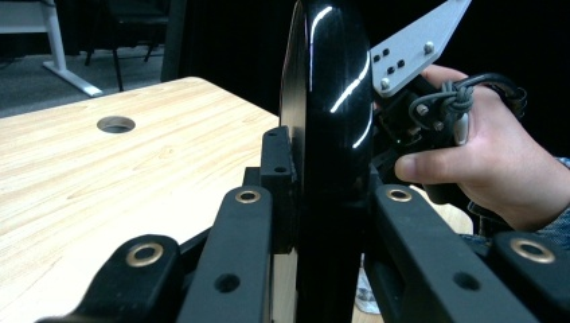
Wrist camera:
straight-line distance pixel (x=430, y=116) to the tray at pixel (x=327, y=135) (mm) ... 133
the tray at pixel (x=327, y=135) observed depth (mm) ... 73
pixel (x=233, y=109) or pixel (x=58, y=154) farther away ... pixel (x=233, y=109)
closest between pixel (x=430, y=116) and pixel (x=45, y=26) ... pixel (x=430, y=116)
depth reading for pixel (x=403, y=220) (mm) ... 68
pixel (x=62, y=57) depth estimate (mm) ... 1732
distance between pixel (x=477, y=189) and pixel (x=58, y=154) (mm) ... 436
